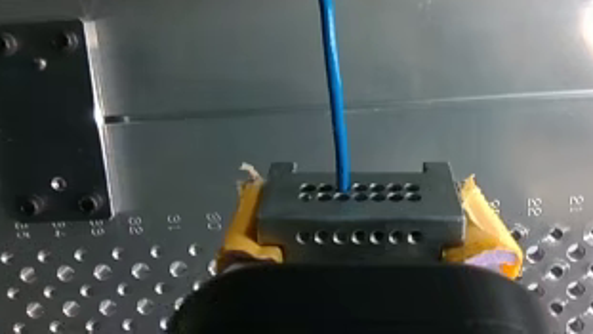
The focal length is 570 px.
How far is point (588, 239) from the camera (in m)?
0.284
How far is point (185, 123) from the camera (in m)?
0.282
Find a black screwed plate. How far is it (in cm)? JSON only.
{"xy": [37, 125], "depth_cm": 28.2}
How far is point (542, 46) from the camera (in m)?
0.267
